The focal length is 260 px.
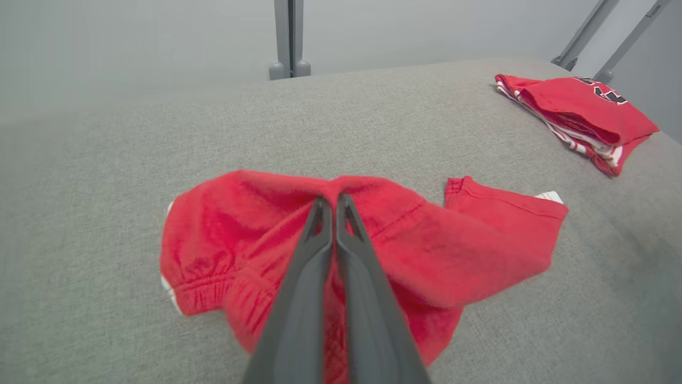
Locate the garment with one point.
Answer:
[240, 223]

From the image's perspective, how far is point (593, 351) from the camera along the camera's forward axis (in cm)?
19.3

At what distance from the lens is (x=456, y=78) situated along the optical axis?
1.453 feet

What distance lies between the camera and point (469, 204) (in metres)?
0.252

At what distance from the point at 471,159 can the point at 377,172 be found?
0.381ft

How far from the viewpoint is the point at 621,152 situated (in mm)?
320

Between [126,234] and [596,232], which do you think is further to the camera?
[596,232]

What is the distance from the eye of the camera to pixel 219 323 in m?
0.182

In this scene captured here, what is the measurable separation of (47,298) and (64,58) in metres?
0.573

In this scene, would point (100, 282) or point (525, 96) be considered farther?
point (525, 96)

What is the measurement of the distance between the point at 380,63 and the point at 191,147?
63.5 centimetres

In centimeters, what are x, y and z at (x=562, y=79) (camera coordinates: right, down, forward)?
(35.2, -16.6, 40.2)

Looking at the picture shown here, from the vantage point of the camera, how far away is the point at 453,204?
25.0 cm

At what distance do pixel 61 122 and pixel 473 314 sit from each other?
49.2 centimetres

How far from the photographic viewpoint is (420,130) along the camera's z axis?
0.326 meters

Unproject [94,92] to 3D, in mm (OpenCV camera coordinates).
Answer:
(-549, -206, 566)

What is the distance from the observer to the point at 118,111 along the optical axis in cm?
32.4

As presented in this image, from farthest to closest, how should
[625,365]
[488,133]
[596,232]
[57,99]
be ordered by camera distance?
[57,99], [488,133], [596,232], [625,365]
